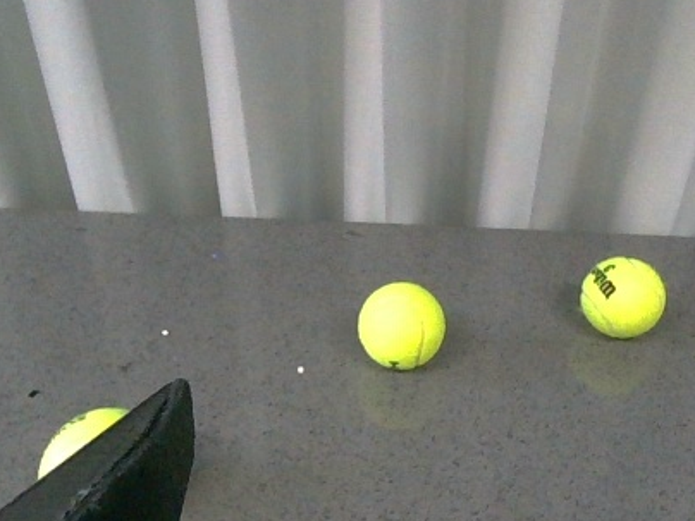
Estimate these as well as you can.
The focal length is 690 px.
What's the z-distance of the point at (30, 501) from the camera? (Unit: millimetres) 76mm or so.
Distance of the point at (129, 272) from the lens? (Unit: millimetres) Somewhere near 651mm.
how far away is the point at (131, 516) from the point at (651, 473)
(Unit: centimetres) Approximately 43.5cm.
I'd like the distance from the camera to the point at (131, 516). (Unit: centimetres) Around 8.3cm.
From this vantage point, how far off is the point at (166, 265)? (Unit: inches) Somewhere near 26.2in.
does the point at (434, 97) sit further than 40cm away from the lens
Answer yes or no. yes
